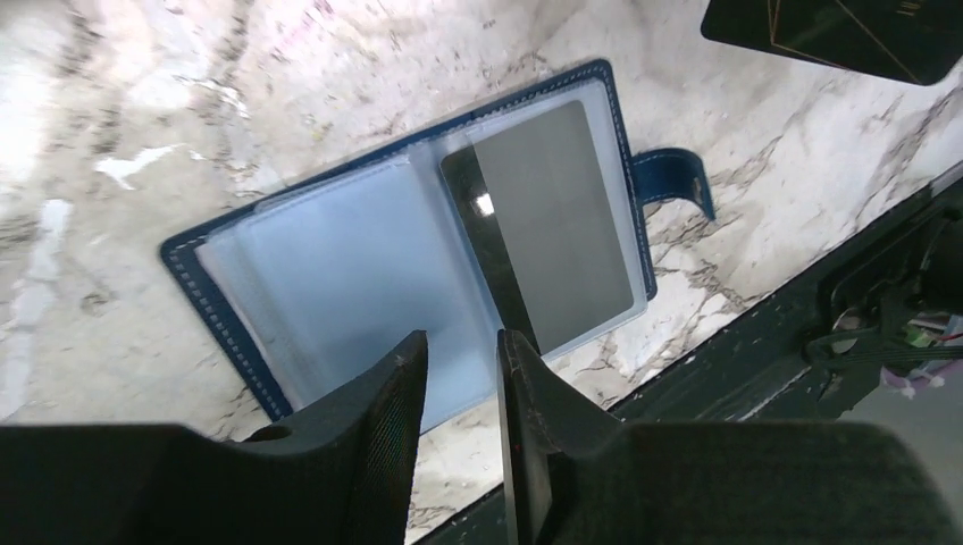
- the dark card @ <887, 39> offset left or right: right 9.4 cm
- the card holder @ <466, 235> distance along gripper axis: 3.6 cm
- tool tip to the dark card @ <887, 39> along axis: 2.5 cm
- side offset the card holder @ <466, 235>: right 0.1 cm
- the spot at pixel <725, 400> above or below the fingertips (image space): below
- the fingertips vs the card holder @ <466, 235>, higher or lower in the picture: lower
